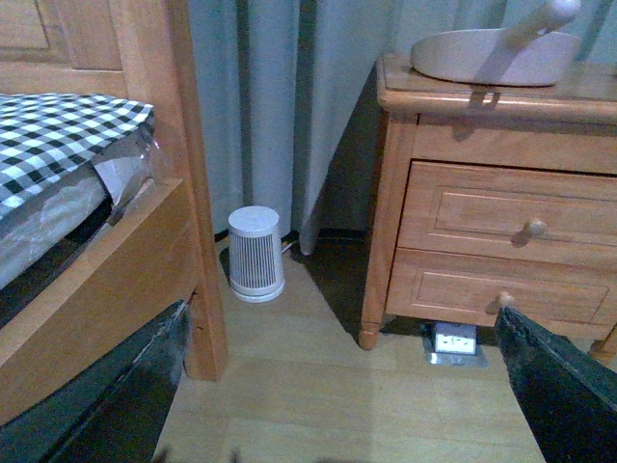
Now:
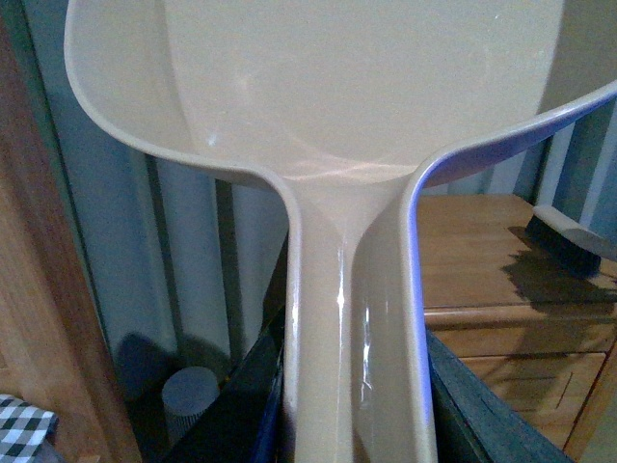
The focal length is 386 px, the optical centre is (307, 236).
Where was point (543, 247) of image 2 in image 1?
out of view
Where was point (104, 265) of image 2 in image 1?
hidden
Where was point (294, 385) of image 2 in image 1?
moved
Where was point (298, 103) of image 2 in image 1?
out of view
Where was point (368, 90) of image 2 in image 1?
out of view
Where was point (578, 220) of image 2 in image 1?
out of view
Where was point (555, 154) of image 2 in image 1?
out of view
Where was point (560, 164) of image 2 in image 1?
out of view
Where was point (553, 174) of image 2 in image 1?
out of view
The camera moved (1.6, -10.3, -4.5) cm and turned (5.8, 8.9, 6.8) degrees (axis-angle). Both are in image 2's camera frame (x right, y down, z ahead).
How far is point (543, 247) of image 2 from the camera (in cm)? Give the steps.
Match in image 1: out of view, so can't triangulate
Estimated depth ≈ 65.6 cm
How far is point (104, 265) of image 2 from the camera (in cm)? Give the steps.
Match in image 1: hidden, so can't triangulate
Estimated depth ≈ 79.9 cm
